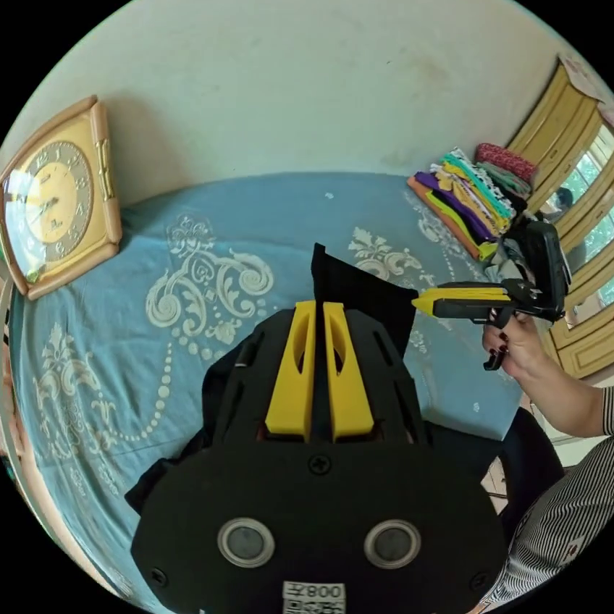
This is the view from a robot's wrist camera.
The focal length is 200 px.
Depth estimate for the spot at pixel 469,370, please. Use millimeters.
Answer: 496 mm
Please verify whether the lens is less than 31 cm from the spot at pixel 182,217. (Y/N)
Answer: N
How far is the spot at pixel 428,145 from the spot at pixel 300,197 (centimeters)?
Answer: 88.6 cm
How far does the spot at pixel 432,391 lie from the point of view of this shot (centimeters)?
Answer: 44.9 cm
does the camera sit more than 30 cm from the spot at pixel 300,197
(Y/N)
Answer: Y
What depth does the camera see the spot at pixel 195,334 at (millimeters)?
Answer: 393 mm
